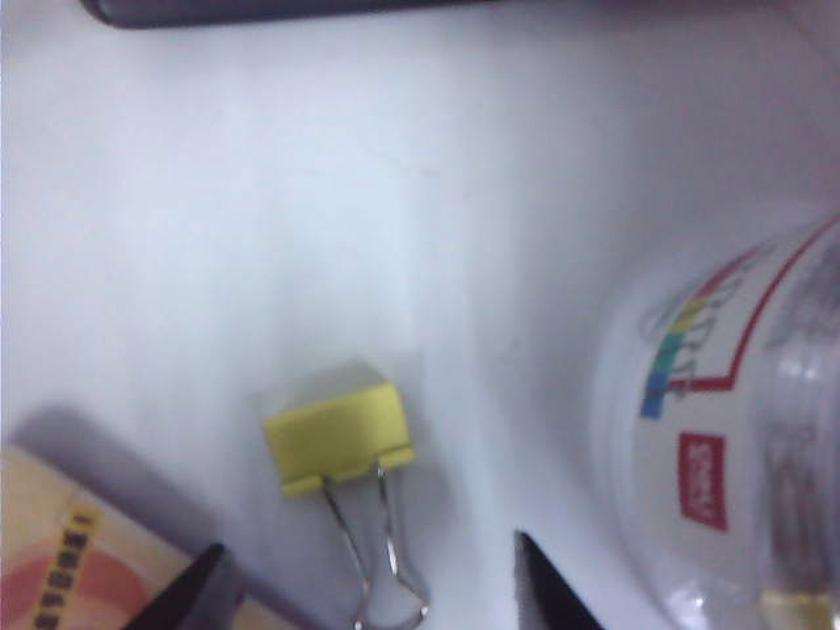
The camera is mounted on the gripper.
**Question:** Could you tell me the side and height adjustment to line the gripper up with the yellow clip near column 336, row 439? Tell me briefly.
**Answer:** Roughly 0.3 in left and 0.2 in up.

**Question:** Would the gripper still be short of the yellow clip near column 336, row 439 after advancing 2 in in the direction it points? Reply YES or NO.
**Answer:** NO.

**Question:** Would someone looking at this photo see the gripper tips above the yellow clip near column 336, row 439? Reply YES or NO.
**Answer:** NO.

